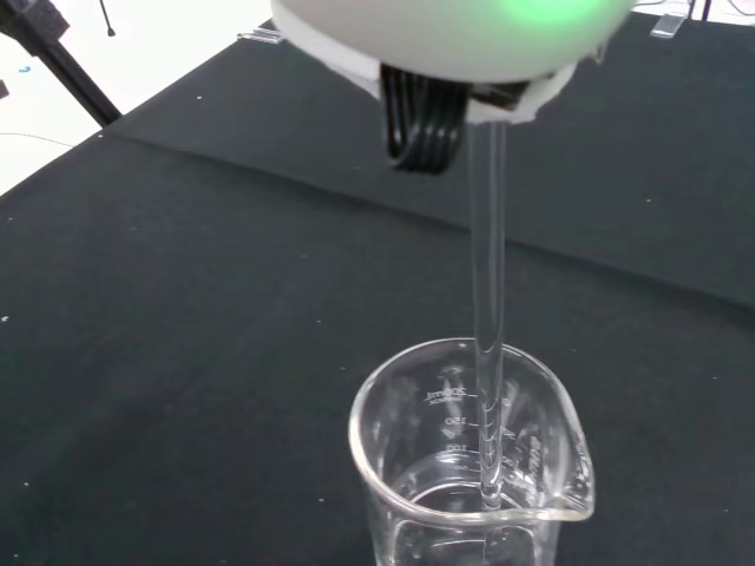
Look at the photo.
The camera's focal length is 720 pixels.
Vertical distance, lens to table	27.3cm
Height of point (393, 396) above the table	8.6cm
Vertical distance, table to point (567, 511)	9.6cm
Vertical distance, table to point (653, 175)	0.0cm
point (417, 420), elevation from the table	6.9cm
